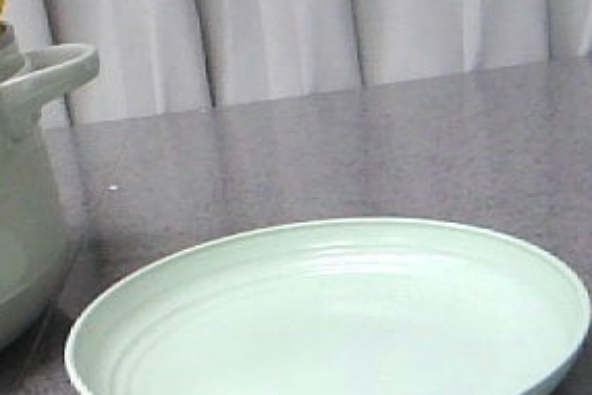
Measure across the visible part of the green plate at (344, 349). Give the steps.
Physical span ≈ 18.4 cm
Edge pixels: (65, 364), (585, 337)
Span in the image = √((585 - 65)² + (364 - 337)²) = 521 px
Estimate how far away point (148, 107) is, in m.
0.893
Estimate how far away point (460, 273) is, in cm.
43.7
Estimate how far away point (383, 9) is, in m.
0.864
